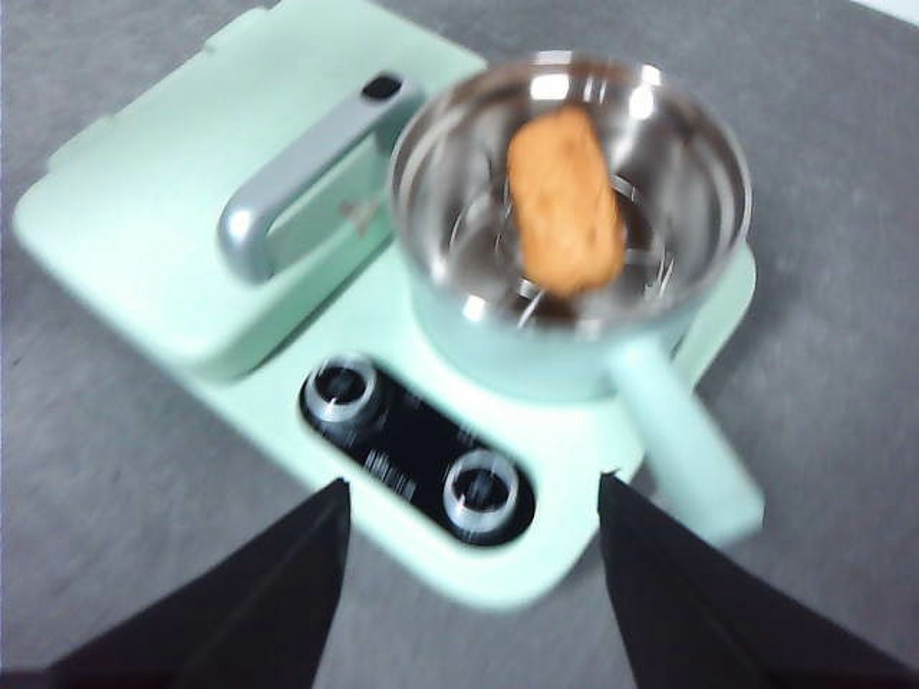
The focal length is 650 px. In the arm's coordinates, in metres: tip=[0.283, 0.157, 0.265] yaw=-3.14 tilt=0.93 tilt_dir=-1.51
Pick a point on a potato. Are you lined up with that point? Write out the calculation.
Potato: at (563, 201)
Where the gripper would land if lowered vertically: (500, 650)
Gap right in the image ≈ 0.031 m
Gap up in the image ≈ 0.158 m
Image right, in the arm's axes = (cos(yaw), sin(yaw)) = (cos(-3.14), sin(-3.14)) = (-1.000, -0.002)
Image up, in the arm's axes = (-sin(yaw), cos(yaw)) = (0.002, -1.000)
Move = gap right × image right + gap up × image up = 0.031 × (-1.000, -0.002) + 0.158 × (0.002, -1.000) = (-0.031, -0.158) m
New position = tip + move = (0.283, 0.157) + (-0.031, -0.158) = (0.252, -0.001) m
Distance to move = √((-0.031)² + (-0.158)²) = 0.161 m
Lined up (within 0.02 m)? 0.161 ≥ 0.02, so no
